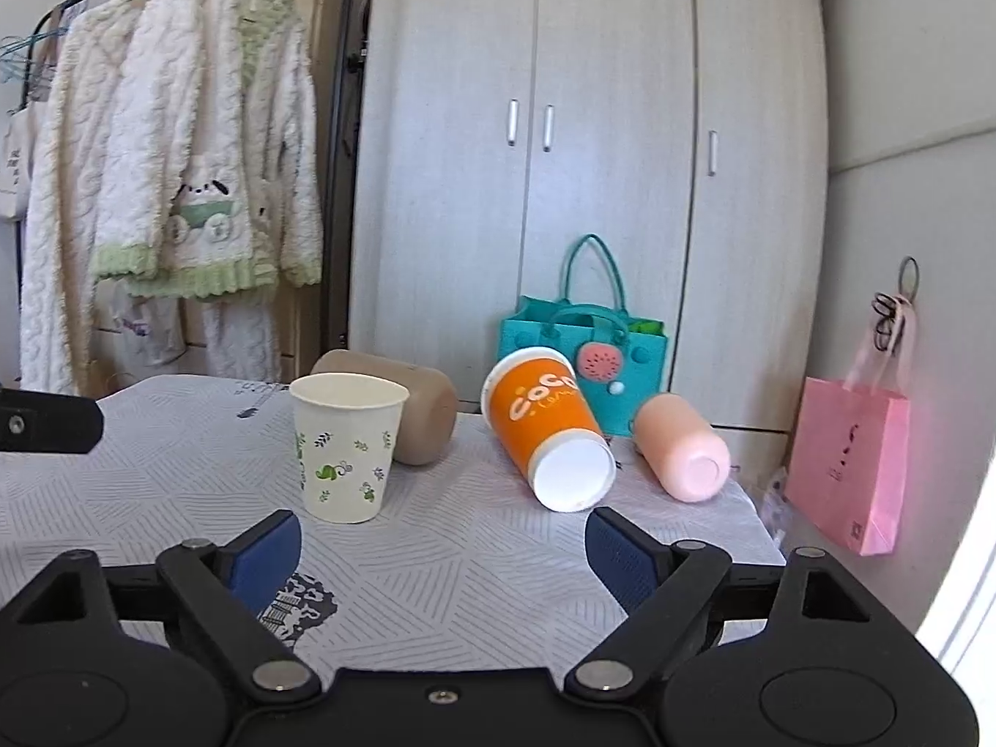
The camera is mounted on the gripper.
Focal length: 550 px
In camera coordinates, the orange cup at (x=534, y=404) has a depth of 39.0 cm.
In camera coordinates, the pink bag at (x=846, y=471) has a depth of 73.9 cm.
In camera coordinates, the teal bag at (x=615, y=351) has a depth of 88.2 cm.
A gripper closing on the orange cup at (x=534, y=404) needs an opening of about 6.9 cm.
